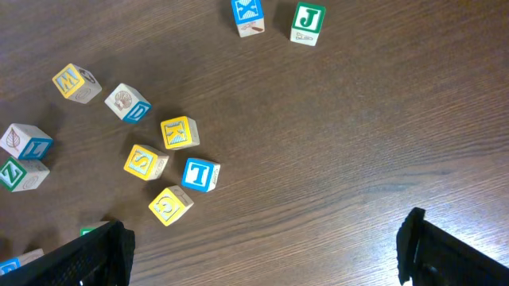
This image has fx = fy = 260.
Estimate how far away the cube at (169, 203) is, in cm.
27.7
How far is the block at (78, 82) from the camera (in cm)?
29.7
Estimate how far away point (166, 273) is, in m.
0.300
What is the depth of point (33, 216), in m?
0.320
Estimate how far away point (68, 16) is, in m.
0.334
